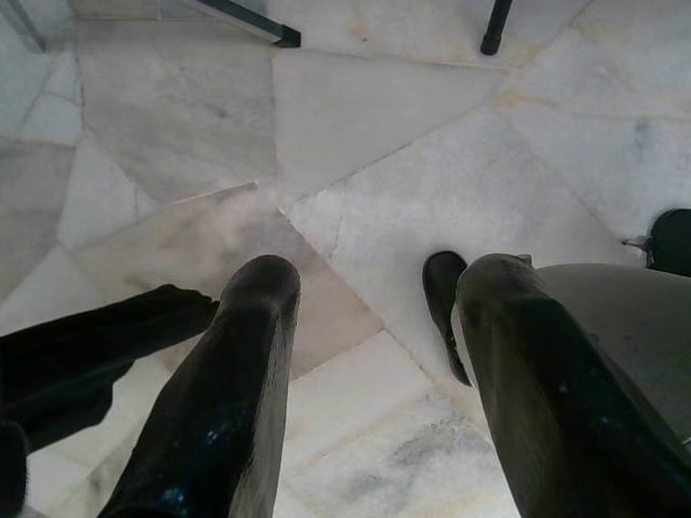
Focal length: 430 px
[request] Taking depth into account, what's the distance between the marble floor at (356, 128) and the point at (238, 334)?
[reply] approx. 0.555 meters
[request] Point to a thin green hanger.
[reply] This photo doesn't show any thin green hanger.
